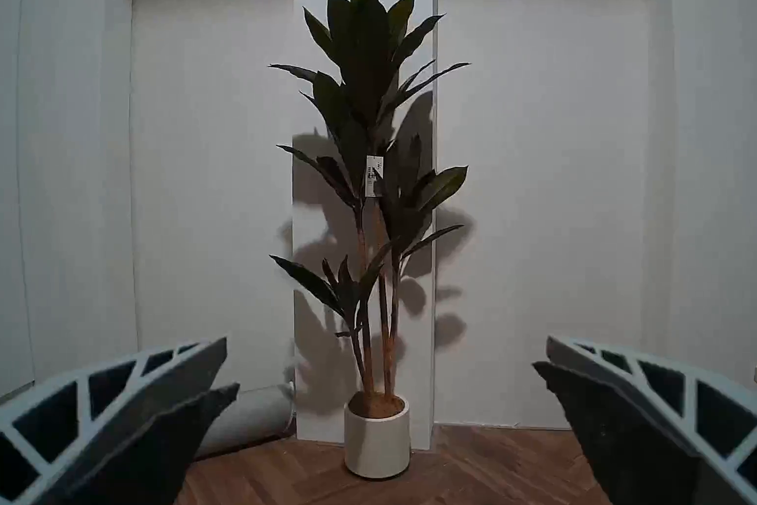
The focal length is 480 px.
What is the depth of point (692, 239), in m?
1.517
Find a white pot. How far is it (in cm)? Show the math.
Position in the image: (376, 443)
Edge pixels: (344, 440), (409, 439)
Apparent span = sqrt((409 - 344)^2 + (440 - 439)^2) = 65 px
True span: about 21.2 cm
Distance = focal length * true span / apparent span = 480 * 21.2 / 65 = 156.6 cm
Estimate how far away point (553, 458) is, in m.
1.578
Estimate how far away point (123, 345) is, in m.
1.902
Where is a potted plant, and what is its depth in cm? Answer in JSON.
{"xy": [380, 179], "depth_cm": 146.5}
